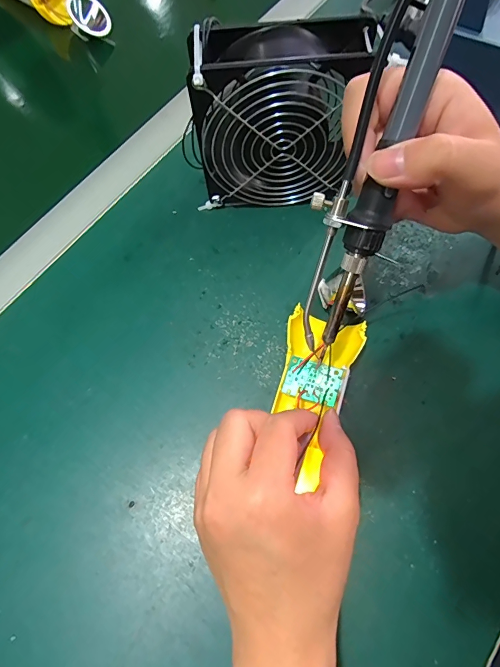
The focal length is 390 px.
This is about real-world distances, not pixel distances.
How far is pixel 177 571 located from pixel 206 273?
0.694 ft

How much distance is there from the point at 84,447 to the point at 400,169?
257mm

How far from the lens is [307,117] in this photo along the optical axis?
0.255m

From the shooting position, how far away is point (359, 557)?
238 mm

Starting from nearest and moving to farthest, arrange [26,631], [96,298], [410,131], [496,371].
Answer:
[410,131], [26,631], [496,371], [96,298]

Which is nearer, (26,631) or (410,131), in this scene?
(410,131)

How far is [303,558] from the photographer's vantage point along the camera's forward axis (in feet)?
0.571

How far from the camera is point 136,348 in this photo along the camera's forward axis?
29.4 cm

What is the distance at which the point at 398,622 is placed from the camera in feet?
0.738

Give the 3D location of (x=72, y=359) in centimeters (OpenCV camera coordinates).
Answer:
(-13.4, 1.9, 29.0)

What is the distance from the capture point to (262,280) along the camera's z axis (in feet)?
1.018

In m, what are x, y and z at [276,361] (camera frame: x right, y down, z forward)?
(0.019, 0.021, 0.287)

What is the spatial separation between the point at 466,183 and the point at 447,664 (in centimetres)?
25.7

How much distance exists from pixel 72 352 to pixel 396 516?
0.254 m

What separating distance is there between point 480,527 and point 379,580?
7.3 cm

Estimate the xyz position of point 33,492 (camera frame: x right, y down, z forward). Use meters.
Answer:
(-0.146, 0.107, 0.260)

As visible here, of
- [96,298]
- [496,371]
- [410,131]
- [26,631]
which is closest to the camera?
[410,131]

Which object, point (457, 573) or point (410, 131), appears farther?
point (457, 573)

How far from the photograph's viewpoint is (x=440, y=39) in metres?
0.160

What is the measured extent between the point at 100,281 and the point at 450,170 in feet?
0.841

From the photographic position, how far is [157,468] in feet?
0.867

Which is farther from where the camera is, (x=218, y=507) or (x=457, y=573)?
(x=457, y=573)

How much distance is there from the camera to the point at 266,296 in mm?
305
